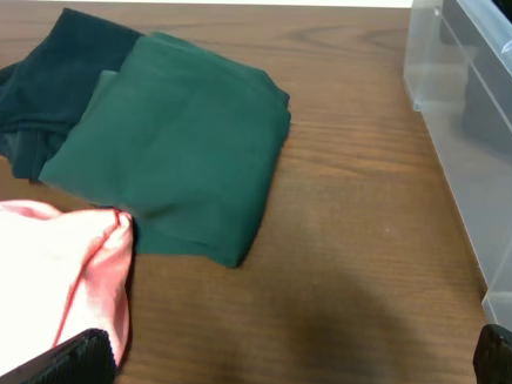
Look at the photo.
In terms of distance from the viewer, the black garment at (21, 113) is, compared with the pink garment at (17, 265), farther.
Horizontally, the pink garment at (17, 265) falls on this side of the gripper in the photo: left
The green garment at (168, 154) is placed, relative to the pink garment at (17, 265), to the right in this shot.
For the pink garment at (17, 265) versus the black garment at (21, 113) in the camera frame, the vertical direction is down.
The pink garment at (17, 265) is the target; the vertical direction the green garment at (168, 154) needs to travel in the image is down.
